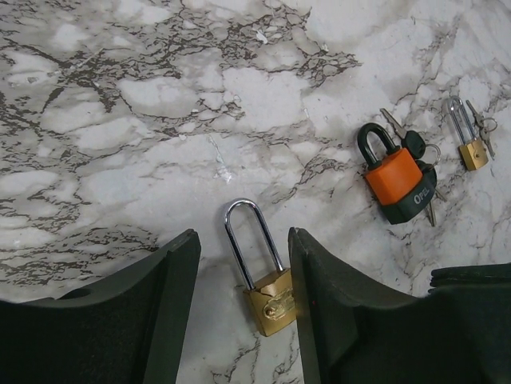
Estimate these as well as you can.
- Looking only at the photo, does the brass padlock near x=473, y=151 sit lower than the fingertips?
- no
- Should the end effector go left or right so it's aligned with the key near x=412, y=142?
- right
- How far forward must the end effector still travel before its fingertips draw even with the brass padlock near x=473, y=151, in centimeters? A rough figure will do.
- 14 centimeters
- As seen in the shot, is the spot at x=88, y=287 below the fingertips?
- yes
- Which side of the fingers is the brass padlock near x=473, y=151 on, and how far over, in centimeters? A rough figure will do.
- right by 21 centimeters
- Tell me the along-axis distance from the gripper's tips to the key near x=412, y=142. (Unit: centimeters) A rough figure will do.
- 12 centimeters
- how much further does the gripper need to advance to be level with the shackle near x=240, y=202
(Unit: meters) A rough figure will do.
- 0.03 meters
